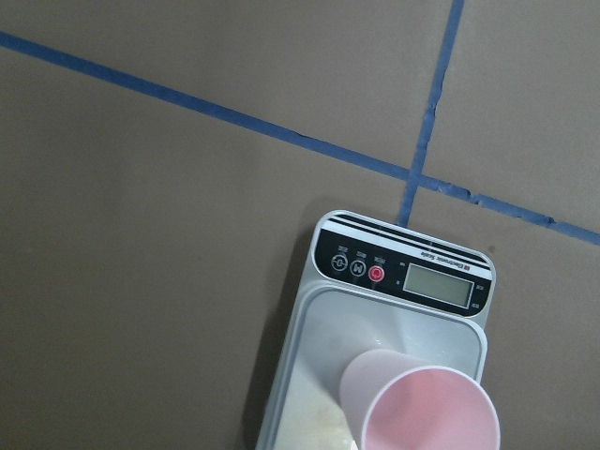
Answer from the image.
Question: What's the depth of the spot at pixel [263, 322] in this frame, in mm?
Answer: The spot at pixel [263, 322] sits about 333 millimeters away.

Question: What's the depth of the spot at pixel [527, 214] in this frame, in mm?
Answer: The spot at pixel [527, 214] sits about 367 millimeters away.

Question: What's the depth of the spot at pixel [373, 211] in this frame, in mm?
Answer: The spot at pixel [373, 211] sits about 348 millimeters away.

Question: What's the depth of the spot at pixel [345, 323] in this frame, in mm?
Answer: The spot at pixel [345, 323] sits about 308 millimeters away.

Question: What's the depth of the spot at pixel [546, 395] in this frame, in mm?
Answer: The spot at pixel [546, 395] sits about 368 millimeters away.

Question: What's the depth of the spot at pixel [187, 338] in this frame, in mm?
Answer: The spot at pixel [187, 338] sits about 325 millimeters away.

